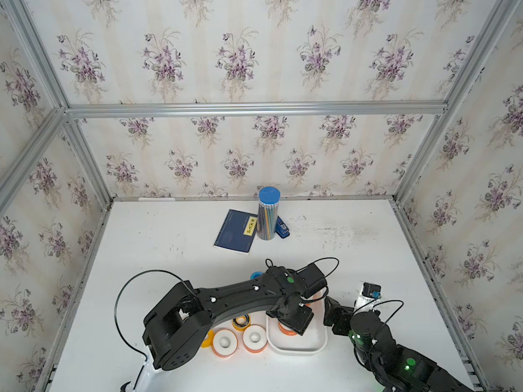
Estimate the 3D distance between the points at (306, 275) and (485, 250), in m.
0.58
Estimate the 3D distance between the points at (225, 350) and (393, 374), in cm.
42.1
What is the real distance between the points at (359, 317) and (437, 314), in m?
0.47
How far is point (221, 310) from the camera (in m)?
0.51
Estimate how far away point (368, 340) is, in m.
0.60
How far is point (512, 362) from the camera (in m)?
0.78
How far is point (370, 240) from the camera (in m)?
1.11
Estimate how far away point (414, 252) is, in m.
1.10
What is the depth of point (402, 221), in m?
1.20
